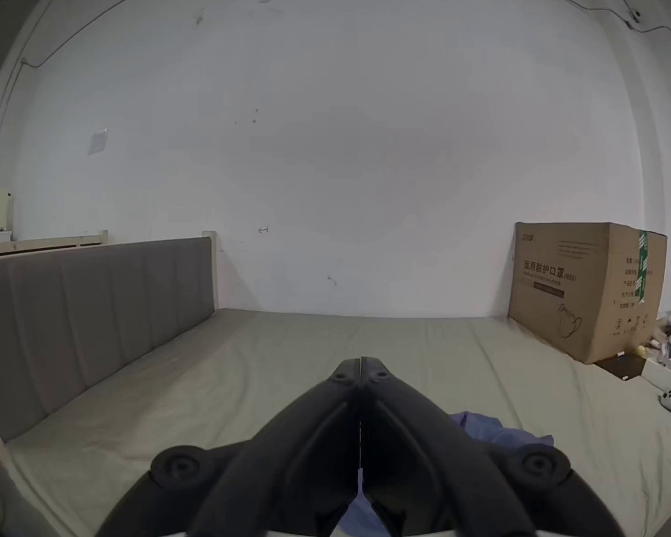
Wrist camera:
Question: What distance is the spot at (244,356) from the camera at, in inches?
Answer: ~30.6 in

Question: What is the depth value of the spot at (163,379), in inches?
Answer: ~22.8 in

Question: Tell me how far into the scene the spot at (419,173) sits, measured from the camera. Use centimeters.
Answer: ~111.2 cm

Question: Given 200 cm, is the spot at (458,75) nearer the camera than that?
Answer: yes

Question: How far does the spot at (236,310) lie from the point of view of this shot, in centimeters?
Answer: ~125.7 cm

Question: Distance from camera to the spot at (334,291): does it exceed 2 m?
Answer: no

